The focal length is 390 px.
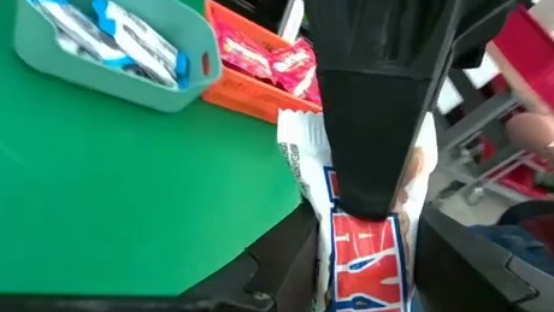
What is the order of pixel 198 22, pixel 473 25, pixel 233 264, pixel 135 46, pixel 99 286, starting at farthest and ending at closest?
pixel 198 22, pixel 135 46, pixel 99 286, pixel 473 25, pixel 233 264

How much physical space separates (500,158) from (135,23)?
2.416 m

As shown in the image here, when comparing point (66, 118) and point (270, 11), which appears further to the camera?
point (270, 11)

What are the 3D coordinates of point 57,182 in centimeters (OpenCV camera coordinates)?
(-14.4, 1.8, 27.2)

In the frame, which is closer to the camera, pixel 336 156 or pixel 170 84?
pixel 336 156

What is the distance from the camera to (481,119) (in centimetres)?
179.4

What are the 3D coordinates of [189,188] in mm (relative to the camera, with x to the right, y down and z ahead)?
(-73, 28, 340)

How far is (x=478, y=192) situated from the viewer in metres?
3.223

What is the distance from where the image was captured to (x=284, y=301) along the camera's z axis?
66 mm

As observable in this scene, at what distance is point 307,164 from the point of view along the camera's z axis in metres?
0.097

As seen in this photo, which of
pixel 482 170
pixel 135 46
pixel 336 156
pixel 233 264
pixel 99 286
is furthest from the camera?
pixel 482 170

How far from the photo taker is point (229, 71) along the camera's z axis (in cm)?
38.1

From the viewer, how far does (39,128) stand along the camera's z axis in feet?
0.938

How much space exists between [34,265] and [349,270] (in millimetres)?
214

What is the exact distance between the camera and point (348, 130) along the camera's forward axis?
9.3 cm

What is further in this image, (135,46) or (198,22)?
(198,22)

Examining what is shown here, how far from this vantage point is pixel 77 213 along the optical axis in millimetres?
269

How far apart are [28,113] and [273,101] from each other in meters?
0.225

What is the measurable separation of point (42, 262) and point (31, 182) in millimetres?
53

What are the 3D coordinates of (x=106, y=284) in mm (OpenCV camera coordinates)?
(-105, 80, 254)

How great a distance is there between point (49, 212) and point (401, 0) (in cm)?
25.1

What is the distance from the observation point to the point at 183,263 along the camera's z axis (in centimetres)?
29.5

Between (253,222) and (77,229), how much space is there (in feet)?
0.484
